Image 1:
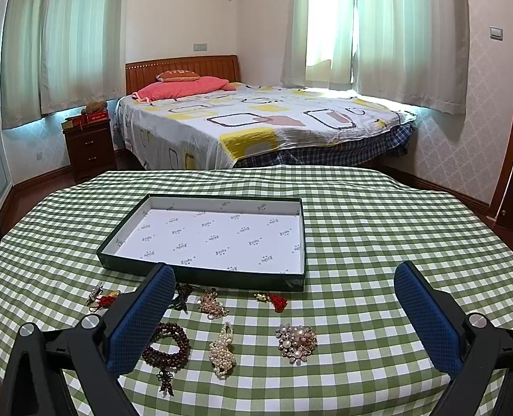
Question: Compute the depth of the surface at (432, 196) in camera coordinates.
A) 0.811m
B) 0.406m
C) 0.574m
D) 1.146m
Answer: C

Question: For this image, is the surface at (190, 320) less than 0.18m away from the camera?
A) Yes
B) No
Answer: B

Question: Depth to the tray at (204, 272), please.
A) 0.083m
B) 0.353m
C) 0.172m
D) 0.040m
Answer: B

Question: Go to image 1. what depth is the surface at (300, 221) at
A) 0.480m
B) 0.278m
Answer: A

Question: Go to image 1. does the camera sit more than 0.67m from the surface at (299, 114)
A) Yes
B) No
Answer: A

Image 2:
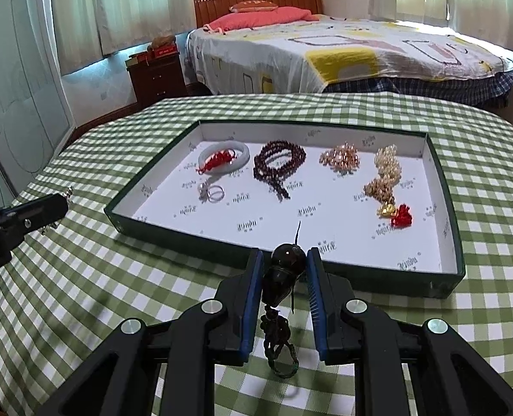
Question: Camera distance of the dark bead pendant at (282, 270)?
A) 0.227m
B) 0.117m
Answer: B

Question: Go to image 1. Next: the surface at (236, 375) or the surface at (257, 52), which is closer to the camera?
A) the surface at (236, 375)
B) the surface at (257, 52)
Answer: A

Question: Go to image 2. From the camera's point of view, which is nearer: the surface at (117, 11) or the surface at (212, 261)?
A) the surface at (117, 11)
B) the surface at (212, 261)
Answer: B

